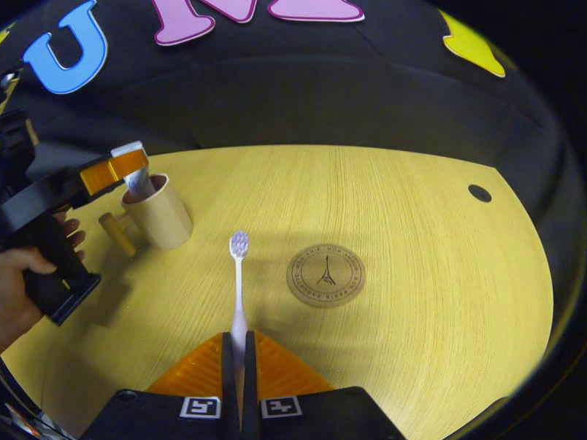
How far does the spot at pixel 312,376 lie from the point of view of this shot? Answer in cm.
8.7 centimetres
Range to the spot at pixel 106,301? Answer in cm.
23.0 centimetres
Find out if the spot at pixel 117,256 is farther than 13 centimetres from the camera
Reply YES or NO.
YES
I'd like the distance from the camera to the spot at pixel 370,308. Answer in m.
0.226 metres
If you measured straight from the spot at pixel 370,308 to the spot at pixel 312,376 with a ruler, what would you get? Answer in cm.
15.8 centimetres
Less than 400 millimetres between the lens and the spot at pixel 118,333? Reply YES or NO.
YES
